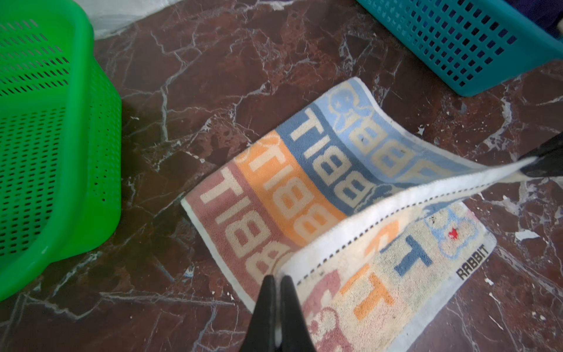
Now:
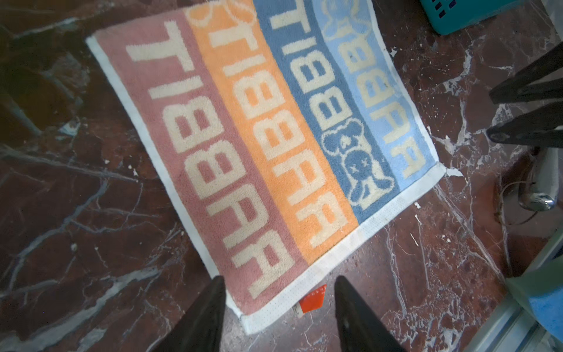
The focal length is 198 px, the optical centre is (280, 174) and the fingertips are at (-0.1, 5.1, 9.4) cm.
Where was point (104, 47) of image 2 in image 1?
[189, 201]
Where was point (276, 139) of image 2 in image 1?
[313, 227]
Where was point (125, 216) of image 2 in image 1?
[230, 335]
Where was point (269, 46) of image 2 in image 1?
[293, 155]
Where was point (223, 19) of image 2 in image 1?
[258, 149]
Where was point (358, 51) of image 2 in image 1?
[368, 130]
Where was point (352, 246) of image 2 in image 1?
[416, 330]
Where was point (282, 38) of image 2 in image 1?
[303, 145]
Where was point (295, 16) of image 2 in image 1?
[310, 123]
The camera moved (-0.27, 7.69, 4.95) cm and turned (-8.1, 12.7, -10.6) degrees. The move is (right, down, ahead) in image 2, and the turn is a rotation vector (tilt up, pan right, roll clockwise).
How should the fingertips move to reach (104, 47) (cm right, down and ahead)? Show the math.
In image 1: (189, 201)
Lens distortion: small, but non-square pixels can throw off triangulation
Depth ≈ 15.8 cm
Right of the camera ≈ -14.1 cm
Down from the camera ≈ -9.5 cm
From the fingertips = (right, down, depth) − fingertips = (-14.1, -9.5, 15.8) − (-0.1, 5.1, 9.4) = (-14.0, -14.6, 6.4) cm
If I closed now, would that point be between the fingertips? no
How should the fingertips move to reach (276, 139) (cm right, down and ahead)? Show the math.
In image 1: (313, 227)
Lens distortion: small, but non-square pixels can throw off triangulation
Depth ≈ 18.1 cm
Right of the camera ≈ -0.4 cm
Down from the camera ≈ -3.0 cm
From the fingertips = (right, down, depth) − fingertips = (-0.4, -3.0, 18.1) − (-0.1, 5.1, 9.4) = (-0.3, -8.1, 8.7) cm
If I closed now, would that point be between the fingertips? no
